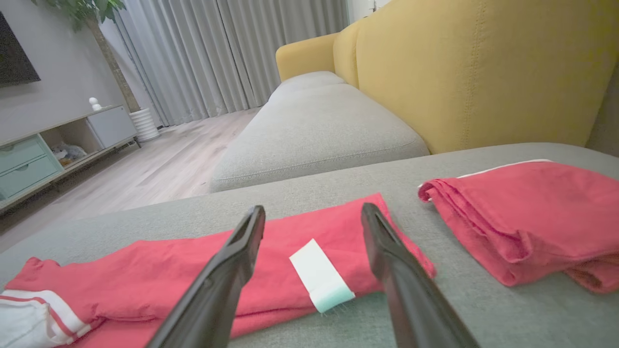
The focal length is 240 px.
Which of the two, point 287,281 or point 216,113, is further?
point 216,113

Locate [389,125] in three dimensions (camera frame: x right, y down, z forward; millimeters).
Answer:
(206, -176, 617)

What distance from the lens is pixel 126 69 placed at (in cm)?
306.8

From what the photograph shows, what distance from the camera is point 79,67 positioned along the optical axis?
241.2cm

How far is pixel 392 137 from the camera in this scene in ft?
1.86

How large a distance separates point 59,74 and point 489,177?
347.4 centimetres

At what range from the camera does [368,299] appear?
0.18 metres

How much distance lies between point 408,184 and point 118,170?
2568mm

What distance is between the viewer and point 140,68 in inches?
127.95

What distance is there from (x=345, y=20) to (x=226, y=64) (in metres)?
1.69

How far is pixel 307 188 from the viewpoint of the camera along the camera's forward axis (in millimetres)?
357

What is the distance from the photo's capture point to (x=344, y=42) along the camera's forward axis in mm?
1652

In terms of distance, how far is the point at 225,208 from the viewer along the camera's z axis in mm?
350

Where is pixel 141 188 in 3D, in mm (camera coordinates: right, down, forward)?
(-1132, -30, 1589)

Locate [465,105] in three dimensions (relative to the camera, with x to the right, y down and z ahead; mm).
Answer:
(309, -174, 465)

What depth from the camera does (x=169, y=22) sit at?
300.6cm

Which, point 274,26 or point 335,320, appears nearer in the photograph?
point 335,320

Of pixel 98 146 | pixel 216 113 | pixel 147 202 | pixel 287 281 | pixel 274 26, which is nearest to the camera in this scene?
pixel 287 281

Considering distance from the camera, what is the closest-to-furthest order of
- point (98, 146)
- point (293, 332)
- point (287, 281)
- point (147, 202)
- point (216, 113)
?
point (293, 332) < point (287, 281) < point (147, 202) < point (98, 146) < point (216, 113)

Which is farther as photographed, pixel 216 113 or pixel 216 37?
pixel 216 113

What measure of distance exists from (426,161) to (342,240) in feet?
0.78

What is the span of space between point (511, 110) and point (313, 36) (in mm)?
3333

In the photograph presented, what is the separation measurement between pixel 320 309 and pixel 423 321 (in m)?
0.12
